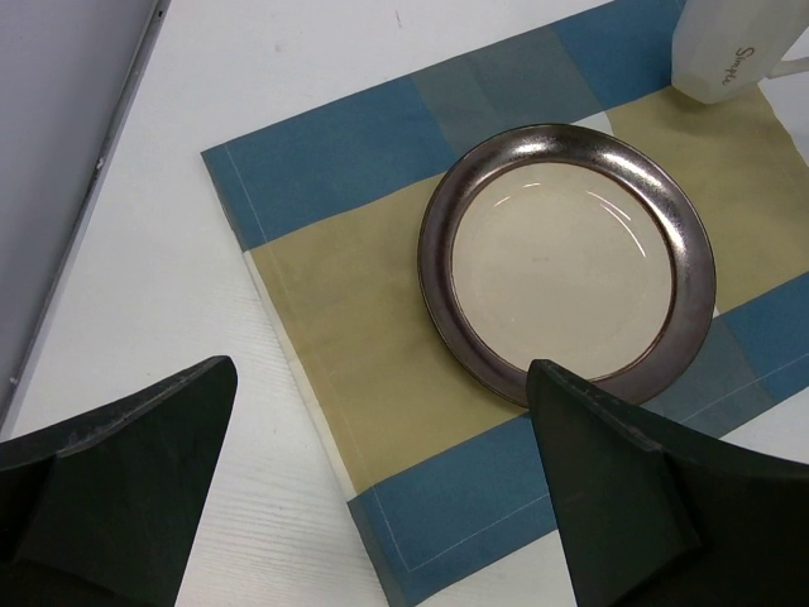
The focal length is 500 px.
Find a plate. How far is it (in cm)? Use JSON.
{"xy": [565, 253], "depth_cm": 37.9}
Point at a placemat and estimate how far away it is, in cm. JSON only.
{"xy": [324, 190], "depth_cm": 38.6}
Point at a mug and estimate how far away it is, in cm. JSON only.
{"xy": [731, 43], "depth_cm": 35.7}
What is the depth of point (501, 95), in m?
0.412
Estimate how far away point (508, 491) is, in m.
0.348
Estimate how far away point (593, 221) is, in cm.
38.6
